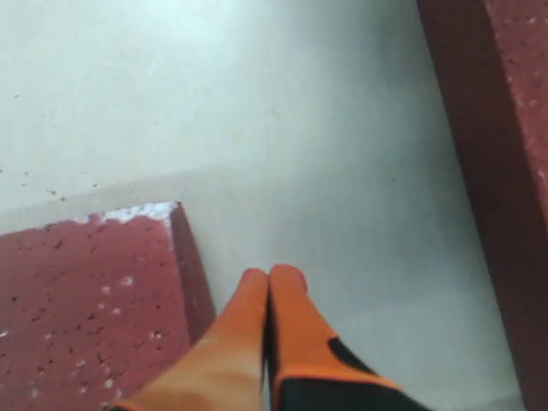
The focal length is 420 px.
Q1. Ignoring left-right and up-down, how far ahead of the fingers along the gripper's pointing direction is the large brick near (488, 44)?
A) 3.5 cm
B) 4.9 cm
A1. B

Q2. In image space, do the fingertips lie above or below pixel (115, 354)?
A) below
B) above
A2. B

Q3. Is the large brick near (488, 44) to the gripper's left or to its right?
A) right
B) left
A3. A

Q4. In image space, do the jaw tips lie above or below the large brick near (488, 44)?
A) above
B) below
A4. B

